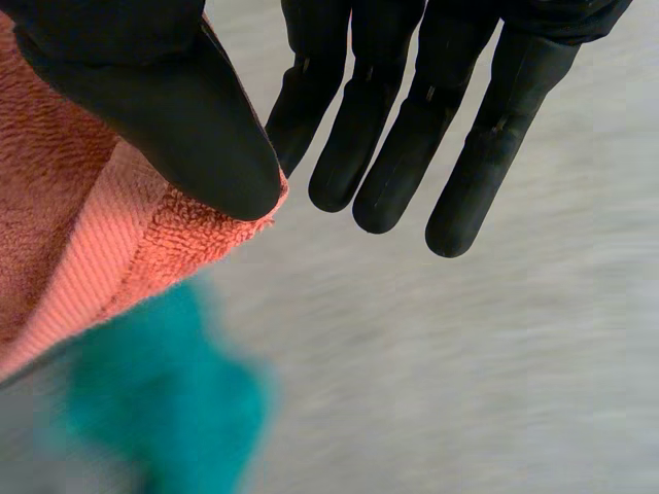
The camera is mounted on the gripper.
**I want to know how far point (287,388) is from the camera. (Unit: cm) Digits only.**
70.7

**Does point (597,55) or point (595,431) sit farther from the camera?**
point (595,431)

**I want to know how far point (630,94) is from the camera. (Unit: cm) Digits only.**
52.4

**Please give distance of point (597,55) from point (595,431). (Unit: cm) Digits only.**
61.3

**Work out how far point (237,260) is from the camera's viewpoint. (Unit: cm) Digits only.**
63.3

